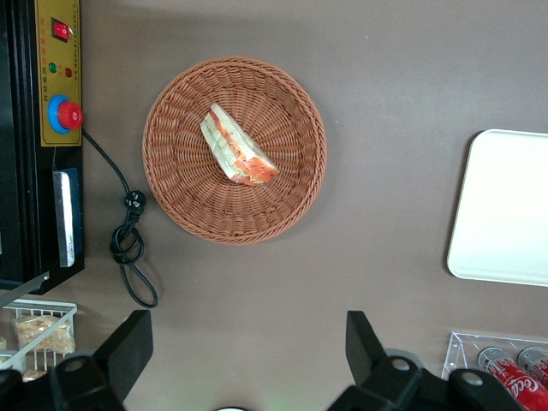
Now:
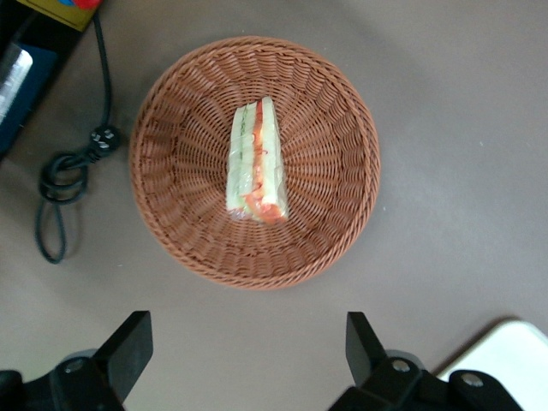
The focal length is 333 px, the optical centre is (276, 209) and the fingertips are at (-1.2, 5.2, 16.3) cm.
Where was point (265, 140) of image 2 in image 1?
[226, 127]
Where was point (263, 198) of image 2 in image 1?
[246, 158]
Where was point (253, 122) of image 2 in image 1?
[213, 123]
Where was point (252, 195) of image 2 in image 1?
[238, 160]
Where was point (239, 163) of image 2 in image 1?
[219, 149]
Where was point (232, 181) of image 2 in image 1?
[222, 162]
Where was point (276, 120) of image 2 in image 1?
[227, 113]
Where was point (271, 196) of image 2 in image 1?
[249, 153]
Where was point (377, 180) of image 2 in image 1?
[312, 104]
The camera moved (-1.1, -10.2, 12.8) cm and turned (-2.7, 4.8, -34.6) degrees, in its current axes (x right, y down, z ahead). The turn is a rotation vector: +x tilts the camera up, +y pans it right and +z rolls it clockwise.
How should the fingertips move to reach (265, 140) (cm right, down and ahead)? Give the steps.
In image 1: (226, 127)
Lens distortion: small
Without the rotation = (226, 127) rotated by (2.7, -4.8, 34.6) degrees = (260, 88)
Shift in y = 88 - 140 = -52 px
Pixels from centre = 88 - 209 = -121 px
Depth = (focal length * move down - pixels from centre * move ahead) / shift = (333 * (-10.2) - (-121) * 12.8) / (-52) = (-3396.6 - (-1548.8)) / (-52) = -1847.8 / (-52) = 35.5 cm
Right of the camera = (x - centre x) * depth / focal length = (265 - 276) * 35.5 / 333 = -1.2 cm
Down from the camera = (y - centre y) * depth / focal length = (140 - 209) * 35.5 / 333 = -7.4 cm
From the fingertips = (right, down, depth) - fingertips = (-1.2, -7.4, 35.5) - (-1.2, 5.2, 16.3) = (0.0, -12.6, 19.2) cm
Between the fingers? no
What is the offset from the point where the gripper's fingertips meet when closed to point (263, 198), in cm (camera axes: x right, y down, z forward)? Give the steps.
In image 1: (246, 158)
Lens distortion: small
Without the rotation = (246, 158) rotated by (2.7, -4.8, 34.6) degrees = (259, 126)
Shift in y = 126 - 198 = -72 px
Pixels from centre = 126 - 209 = -83 px
Depth = (focal length * move down - pixels from centre * move ahead) / shift = (333 * (-10.2) - (-83) * 12.8) / (-72) = (-3396.6 - (-1062.4)) / (-72) = -2334.2 / (-72) = 32.4 cm
Right of the camera = (x - centre x) * depth / focal length = (263 - 276) * 32.4 / 333 = -1.3 cm
Down from the camera = (y - centre y) * depth / focal length = (198 - 209) * 32.4 / 333 = -1.1 cm
From the fingertips = (right, down, depth) - fingertips = (-1.3, -1.1, 32.4) - (-1.2, 5.2, 16.3) = (-0.1, -6.3, 16.1) cm
Between the fingers? no
